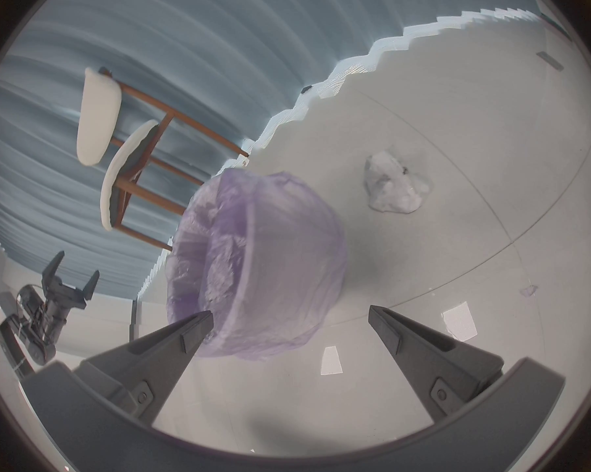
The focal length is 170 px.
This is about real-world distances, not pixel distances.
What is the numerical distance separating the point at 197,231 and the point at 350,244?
0.932ft

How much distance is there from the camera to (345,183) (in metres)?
0.371

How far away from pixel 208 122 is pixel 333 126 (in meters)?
0.536

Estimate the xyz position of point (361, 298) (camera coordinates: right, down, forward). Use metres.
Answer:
(0.119, 0.114, 0.286)

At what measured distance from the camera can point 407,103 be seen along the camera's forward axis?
30.9 cm

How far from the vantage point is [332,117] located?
0.464 meters

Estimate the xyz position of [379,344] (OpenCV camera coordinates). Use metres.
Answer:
(0.142, 0.184, 0.242)

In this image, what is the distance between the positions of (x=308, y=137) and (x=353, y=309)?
0.511m

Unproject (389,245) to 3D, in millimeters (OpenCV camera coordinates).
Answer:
(167, 18, 281)

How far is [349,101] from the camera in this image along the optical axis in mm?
436

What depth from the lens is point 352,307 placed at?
290mm

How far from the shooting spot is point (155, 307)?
113.4 cm

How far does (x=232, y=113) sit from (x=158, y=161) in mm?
465

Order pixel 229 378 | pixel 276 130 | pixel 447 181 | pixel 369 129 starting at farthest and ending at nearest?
pixel 276 130, pixel 229 378, pixel 369 129, pixel 447 181

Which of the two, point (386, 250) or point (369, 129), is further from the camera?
point (369, 129)

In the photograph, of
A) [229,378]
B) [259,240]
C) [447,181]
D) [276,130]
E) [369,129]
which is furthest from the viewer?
[276,130]

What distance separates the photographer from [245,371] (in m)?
0.394

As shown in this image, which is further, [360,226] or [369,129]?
[369,129]

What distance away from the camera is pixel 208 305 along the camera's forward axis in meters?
0.124

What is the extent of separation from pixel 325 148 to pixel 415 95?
0.294 m

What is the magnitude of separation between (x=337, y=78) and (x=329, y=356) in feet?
2.930

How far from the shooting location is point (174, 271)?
9.25 inches
